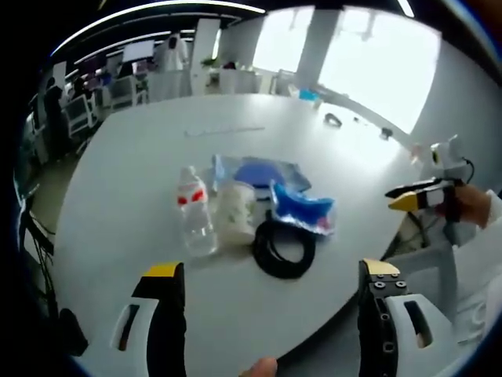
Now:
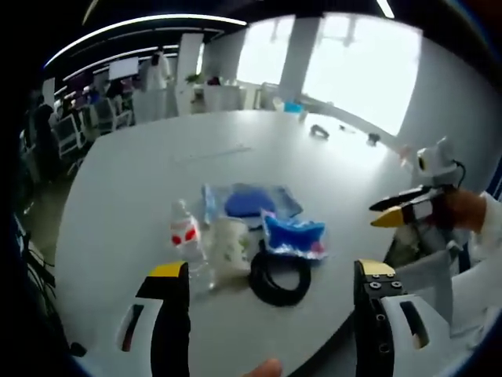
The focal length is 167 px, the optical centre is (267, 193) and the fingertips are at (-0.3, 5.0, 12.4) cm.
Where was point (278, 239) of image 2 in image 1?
[285, 209]
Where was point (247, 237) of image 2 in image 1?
[254, 203]
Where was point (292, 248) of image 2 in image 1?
[299, 220]
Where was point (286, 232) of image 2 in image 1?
[294, 203]
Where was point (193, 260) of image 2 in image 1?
[197, 222]
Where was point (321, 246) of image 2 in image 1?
[328, 222]
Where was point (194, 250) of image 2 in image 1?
[200, 213]
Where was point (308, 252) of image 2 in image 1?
[314, 226]
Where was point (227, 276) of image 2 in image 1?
[230, 241]
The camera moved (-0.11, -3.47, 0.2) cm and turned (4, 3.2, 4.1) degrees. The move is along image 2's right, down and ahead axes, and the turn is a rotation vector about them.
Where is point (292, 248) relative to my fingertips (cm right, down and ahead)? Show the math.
Same point in image 1: (299, 220)
Lens distortion: too large to triangulate
Depth ~ 27.7 cm
Right of the camera ~ 4.5 cm
Down from the camera ~ 9.6 cm
Offset = (right, down, depth) - fingertips = (4.5, 9.6, 27.7) - (-0.3, 5.0, 12.4) = (4.8, 4.6, 15.3) cm
Between the fingers? no
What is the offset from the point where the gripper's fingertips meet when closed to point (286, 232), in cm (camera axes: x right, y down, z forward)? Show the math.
Same point in image 1: (294, 203)
Lens distortion: too large to triangulate
Depth ~ 28.3 cm
Right of the camera ~ 3.4 cm
Down from the camera ~ 6.9 cm
Offset = (right, down, depth) - fingertips = (3.4, 6.9, 28.3) - (-0.3, 5.0, 12.4) = (3.7, 1.9, 15.9) cm
Between the fingers? no
